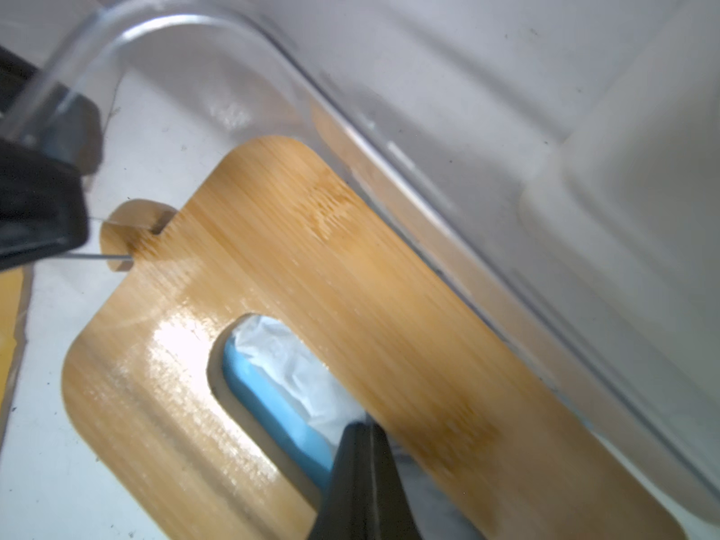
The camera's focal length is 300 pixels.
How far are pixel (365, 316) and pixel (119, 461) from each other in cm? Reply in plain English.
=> Measured in 3D, the distance from pixel (365, 316) to pixel (119, 461) is 8.2 centimetres.
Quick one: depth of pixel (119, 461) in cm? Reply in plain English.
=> From the viewpoint of this photo, pixel (119, 461) is 8.8 centimetres away.
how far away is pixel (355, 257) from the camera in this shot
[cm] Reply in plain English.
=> Seen from the camera, pixel (355, 257) lies at a depth of 8.4 centimetres.
